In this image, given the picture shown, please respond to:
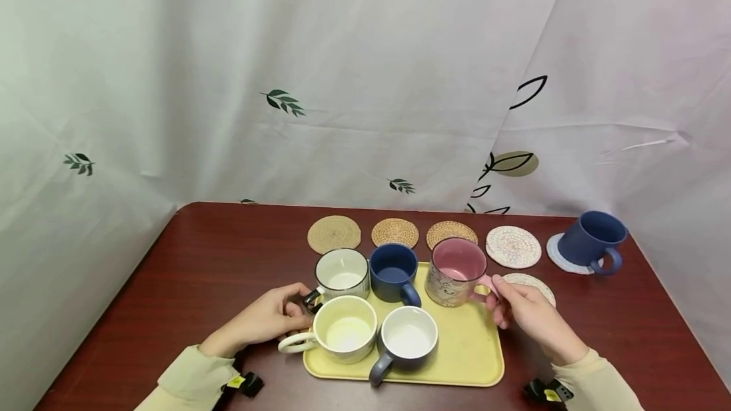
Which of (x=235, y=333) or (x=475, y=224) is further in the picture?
(x=475, y=224)

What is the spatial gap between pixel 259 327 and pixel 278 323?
0.085 feet

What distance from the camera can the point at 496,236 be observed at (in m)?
0.62

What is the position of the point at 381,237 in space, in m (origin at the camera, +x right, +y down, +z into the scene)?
(0.034, 0.073, 0.640)

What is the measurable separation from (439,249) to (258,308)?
0.29 meters

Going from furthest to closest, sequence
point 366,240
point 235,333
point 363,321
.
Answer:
point 366,240 > point 363,321 > point 235,333

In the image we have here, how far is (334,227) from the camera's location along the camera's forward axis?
2.142 ft

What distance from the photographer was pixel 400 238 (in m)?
0.63

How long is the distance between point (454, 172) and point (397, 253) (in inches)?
8.19

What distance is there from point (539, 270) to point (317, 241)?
1.450 feet

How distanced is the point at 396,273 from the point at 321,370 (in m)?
0.21

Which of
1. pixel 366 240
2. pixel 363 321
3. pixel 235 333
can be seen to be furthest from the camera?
pixel 366 240

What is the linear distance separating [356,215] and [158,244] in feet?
1.33

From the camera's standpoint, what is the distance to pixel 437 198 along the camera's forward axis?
65.7 cm

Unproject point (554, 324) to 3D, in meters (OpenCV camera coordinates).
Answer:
(0.239, 0.167, 0.369)

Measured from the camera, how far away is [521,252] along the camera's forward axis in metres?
0.59

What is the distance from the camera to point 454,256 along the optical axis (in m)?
0.47

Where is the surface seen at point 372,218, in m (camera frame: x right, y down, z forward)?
(0.017, 0.033, 0.687)

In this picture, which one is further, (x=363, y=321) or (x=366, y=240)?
(x=366, y=240)

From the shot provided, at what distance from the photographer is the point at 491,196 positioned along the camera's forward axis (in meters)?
0.64

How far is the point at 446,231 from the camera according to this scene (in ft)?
2.10

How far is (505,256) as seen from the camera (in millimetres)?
586
